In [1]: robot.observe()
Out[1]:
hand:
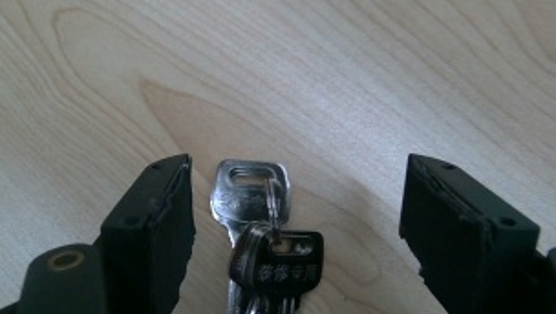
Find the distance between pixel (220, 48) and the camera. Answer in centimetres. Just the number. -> 13.8
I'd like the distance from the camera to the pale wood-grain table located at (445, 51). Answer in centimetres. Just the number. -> 13.7
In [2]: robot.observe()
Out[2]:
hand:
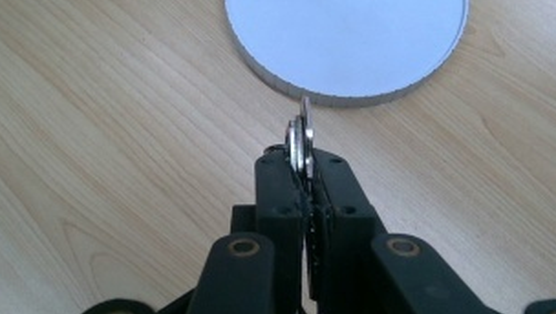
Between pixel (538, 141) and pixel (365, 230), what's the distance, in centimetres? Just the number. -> 24.0
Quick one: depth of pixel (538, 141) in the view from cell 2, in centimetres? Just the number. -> 26.2
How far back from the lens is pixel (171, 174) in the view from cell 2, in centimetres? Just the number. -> 25.3
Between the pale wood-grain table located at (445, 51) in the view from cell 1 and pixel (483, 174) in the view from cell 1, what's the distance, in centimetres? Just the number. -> 4.3
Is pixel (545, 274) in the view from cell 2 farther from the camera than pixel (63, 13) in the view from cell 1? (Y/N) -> Y.
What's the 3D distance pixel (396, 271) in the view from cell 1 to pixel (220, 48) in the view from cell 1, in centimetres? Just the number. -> 9.5
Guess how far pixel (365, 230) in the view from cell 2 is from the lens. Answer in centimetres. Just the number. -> 7.7
